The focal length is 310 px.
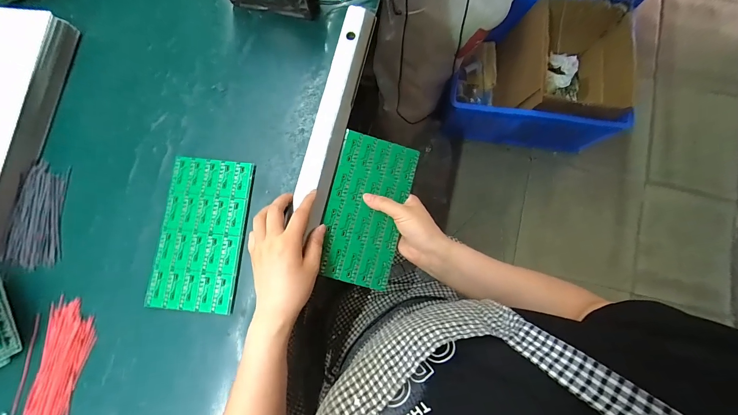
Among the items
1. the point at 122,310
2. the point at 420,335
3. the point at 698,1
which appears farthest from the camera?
the point at 698,1

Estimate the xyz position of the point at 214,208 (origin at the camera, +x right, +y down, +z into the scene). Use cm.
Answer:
(-20.0, 0.2, 40.3)

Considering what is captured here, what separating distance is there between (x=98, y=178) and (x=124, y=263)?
0.121 metres

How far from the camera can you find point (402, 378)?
0.247 metres

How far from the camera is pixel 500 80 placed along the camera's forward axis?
1.094 meters

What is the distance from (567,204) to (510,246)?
0.854 ft

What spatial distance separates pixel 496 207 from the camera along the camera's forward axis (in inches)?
43.24

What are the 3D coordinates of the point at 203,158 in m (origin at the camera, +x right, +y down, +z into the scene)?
(-0.218, -0.064, 0.413)

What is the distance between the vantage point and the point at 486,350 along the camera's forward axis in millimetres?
247

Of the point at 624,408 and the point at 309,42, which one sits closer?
the point at 624,408

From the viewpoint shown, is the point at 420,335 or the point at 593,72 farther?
the point at 593,72

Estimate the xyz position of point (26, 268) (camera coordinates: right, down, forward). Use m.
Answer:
(-0.433, 0.078, 0.397)

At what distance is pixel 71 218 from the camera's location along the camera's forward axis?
40.8cm

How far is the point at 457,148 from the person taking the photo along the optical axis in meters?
1.061

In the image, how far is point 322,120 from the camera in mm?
411

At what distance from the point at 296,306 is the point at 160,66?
388 millimetres

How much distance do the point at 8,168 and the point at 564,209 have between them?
4.409 feet

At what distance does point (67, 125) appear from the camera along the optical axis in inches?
16.94

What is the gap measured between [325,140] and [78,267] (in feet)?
1.155

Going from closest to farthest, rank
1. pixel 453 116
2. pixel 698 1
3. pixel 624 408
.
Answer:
pixel 624 408
pixel 453 116
pixel 698 1

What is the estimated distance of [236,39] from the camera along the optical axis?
44.4 cm

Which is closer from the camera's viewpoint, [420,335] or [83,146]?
[420,335]

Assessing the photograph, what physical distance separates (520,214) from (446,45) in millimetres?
620
